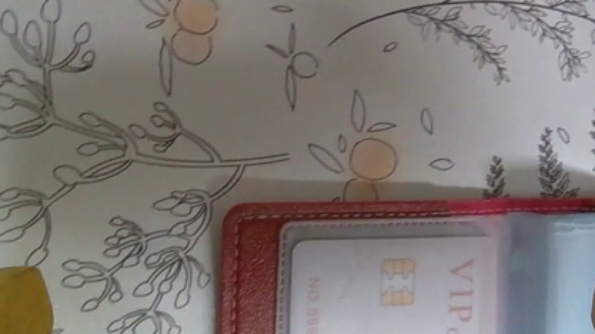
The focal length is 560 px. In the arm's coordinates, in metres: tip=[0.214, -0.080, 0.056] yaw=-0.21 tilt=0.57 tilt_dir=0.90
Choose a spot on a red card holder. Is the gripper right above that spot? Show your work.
Red card holder: pixel (253, 227)
Spot straight below the gripper: (272, 235)
Offset right in the picture ≈ -0.006 m
Offset up in the picture ≈ 0.003 m
Picture right, in the arm's axes = (cos(yaw), sin(yaw)) = (cos(-0.21), sin(-0.21)) = (0.978, -0.208)
Picture up, in the arm's axes = (-sin(yaw), cos(yaw)) = (0.208, 0.978)
Move = offset right × picture right + offset up × picture up = -0.006 × (0.978, -0.208) + 0.003 × (0.208, 0.978) = (-0.005, 0.004) m
New position = tip + move = (0.214, -0.080) + (-0.005, 0.004) = (0.209, -0.076) m
Distance to move = √((-0.005)² + 0.004²) = 0.006 m
Lined up (within 0.02 m)? 0.006 < 0.02, so yes
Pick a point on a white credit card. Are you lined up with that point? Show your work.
White credit card: pixel (391, 316)
Spot straight below the gripper: (272, 235)
Offset right in the picture ≈ 0.031 m
Offset up in the picture ≈ -0.023 m
Picture right, in the arm's axes = (cos(yaw), sin(yaw)) = (cos(-0.21), sin(-0.21)) = (0.978, -0.208)
Picture up, in the arm's axes = (-sin(yaw), cos(yaw)) = (0.208, 0.978)
Move = offset right × picture right + offset up × picture up = 0.031 × (0.978, -0.208) + (-0.023) × (0.208, 0.978) = (0.026, -0.029) m
New position = tip + move = (0.214, -0.080) + (0.026, -0.029) = (0.240, -0.109) m
Distance to move = √(0.026² + (-0.029)²) = 0.039 m
Lined up (within 0.02 m)? 0.039 ≥ 0.02, so no
